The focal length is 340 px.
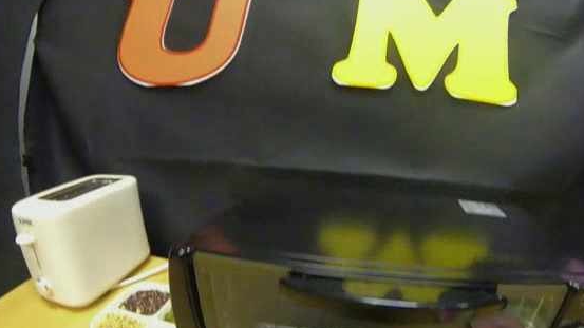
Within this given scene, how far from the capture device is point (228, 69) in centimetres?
57.7

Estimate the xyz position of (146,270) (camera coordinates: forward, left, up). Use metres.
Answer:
(0.492, 0.248, -0.183)

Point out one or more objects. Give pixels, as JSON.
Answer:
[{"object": "black electric oven", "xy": [376, 326]}, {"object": "white toaster", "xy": [79, 236]}]

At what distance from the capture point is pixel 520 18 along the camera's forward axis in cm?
48.0

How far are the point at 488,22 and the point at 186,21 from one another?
1.833ft

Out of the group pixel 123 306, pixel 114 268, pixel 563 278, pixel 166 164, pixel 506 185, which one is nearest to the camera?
pixel 563 278

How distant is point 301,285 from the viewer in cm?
18.9

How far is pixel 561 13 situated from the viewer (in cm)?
45.6

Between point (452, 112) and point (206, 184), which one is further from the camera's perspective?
point (206, 184)

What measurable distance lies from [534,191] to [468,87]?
0.254 m

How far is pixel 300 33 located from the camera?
55.7 centimetres

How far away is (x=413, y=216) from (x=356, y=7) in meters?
0.448

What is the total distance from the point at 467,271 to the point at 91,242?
0.446 metres

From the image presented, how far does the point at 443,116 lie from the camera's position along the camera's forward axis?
52.7 cm

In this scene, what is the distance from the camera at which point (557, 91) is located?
47.6cm

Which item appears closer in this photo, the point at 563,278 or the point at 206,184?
the point at 563,278

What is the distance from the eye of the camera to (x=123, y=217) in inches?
18.74

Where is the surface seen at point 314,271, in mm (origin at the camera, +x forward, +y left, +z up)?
(192, -12, -73)
